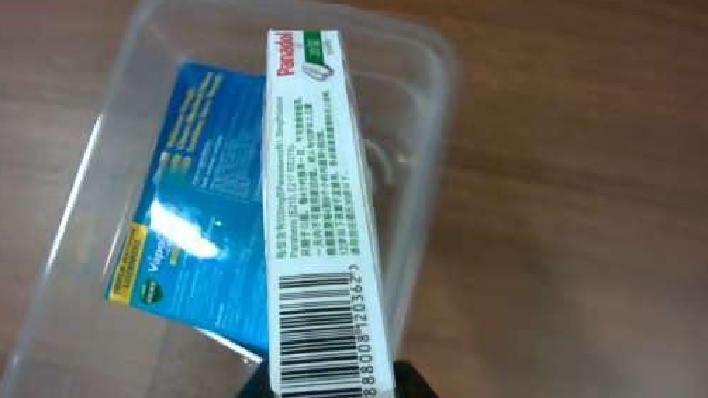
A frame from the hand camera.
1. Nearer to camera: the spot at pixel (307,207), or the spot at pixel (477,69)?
The spot at pixel (307,207) is in front.
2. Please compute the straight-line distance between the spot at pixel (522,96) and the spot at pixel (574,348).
Roughly 14.7 cm.
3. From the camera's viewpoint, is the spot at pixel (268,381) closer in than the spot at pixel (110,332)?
Yep
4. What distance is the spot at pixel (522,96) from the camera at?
Close to 27.7 cm.
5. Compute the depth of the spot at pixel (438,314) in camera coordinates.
Around 25.3 cm.
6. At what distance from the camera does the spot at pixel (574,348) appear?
24.7 cm, roughly.
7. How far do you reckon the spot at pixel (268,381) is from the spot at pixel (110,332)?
22.5 cm
